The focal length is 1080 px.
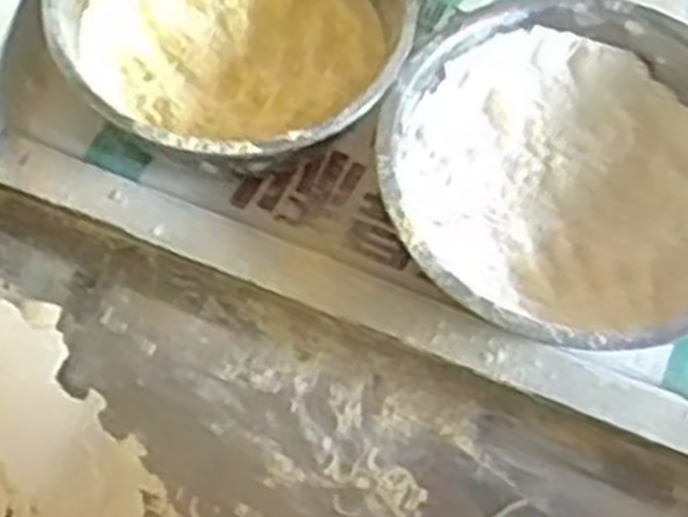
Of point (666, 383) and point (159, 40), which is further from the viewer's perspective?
point (159, 40)

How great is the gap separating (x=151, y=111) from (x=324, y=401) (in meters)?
0.22

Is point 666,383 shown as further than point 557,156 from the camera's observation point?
No

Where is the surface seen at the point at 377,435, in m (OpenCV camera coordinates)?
(0.021, 0.111, 0.676)

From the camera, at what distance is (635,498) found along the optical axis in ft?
2.17

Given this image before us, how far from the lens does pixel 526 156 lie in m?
0.71

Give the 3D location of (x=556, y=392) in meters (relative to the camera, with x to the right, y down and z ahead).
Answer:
(0.124, 0.078, 0.630)

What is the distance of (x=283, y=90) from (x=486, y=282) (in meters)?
0.19

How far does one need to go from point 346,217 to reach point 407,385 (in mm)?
115

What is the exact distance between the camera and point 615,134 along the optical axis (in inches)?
27.82

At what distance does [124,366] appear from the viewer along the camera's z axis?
2.273ft

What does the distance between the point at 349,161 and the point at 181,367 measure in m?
0.17

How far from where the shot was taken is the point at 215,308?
71.5cm

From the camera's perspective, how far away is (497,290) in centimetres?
65.5

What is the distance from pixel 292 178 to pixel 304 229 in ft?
0.12

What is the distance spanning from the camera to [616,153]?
2.300ft

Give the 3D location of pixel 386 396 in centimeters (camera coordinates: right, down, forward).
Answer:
(2.7, 8.8, 68.7)

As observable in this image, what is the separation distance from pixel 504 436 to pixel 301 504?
0.13 metres

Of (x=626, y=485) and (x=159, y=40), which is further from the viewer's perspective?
(x=159, y=40)

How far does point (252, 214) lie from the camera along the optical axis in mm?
687

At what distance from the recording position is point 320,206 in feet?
2.29
